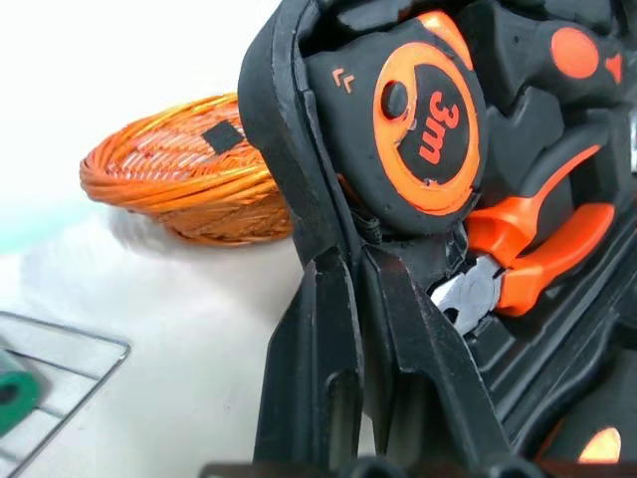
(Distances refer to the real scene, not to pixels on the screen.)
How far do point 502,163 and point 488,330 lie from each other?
5.7 centimetres

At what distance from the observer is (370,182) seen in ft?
0.306

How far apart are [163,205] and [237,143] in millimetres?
171

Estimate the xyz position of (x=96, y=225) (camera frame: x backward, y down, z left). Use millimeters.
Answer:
(-323, -13, 183)

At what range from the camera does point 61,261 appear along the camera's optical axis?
28.9 cm

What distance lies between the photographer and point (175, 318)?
0.222m

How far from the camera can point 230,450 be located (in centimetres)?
15.1

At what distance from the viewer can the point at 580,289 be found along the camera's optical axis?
0.146 meters

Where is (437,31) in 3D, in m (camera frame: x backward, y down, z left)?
(-0.108, -0.059, -0.034)

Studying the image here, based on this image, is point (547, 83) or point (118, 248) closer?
point (547, 83)

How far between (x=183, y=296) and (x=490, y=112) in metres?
0.192

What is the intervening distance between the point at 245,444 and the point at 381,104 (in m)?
0.133

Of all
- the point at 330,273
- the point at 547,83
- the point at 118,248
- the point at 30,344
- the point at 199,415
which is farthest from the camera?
the point at 118,248

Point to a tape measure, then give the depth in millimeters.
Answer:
[428, 124], 104 millimeters

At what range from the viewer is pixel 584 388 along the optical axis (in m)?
0.134

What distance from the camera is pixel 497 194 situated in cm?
13.3

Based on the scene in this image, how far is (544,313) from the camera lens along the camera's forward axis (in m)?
0.141

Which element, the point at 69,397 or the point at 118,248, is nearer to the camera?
the point at 69,397
